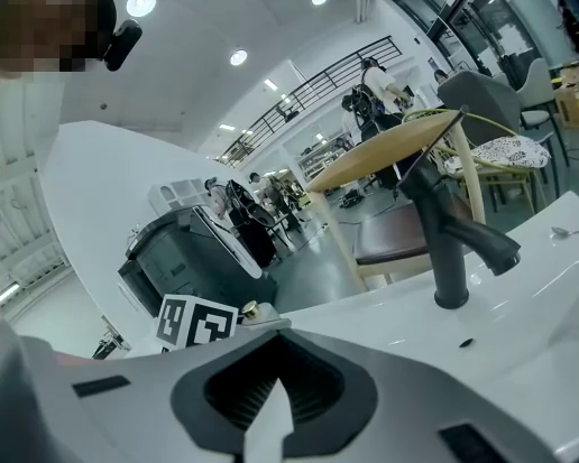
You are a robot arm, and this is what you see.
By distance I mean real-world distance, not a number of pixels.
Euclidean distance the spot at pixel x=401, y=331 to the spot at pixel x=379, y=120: 159.0 centimetres
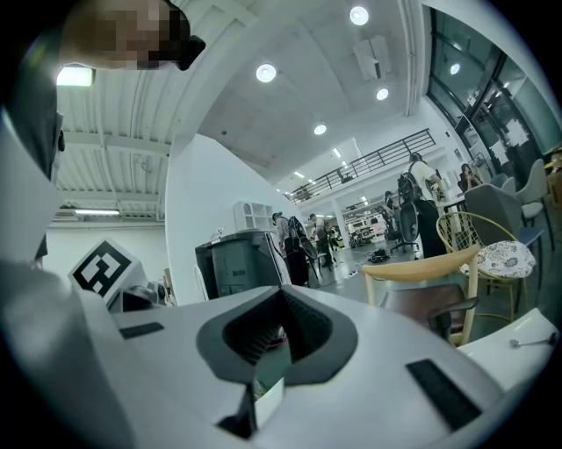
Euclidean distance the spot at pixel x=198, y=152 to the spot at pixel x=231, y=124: 279.9 centimetres
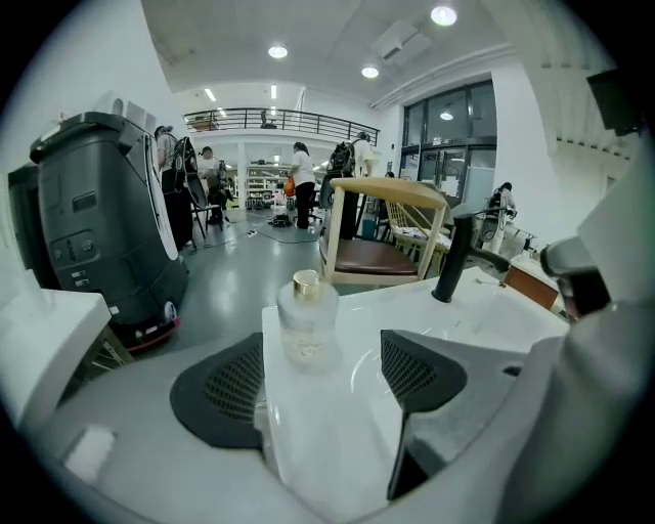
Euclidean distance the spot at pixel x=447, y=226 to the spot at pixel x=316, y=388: 223.0 centimetres
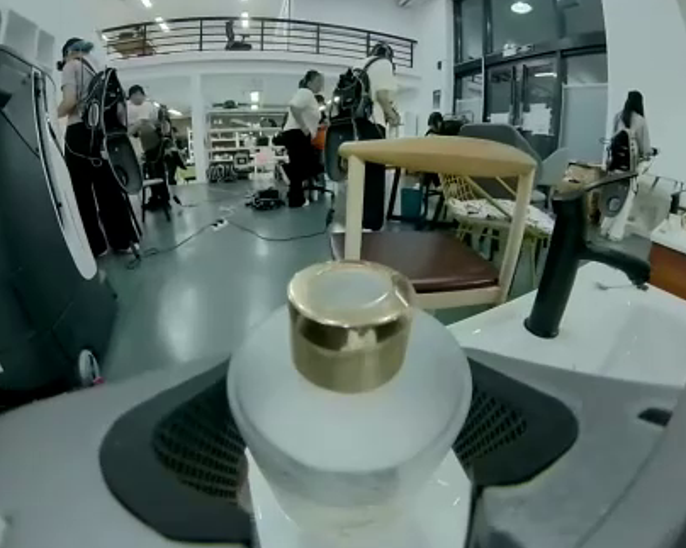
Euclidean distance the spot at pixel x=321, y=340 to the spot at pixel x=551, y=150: 494.7 centimetres
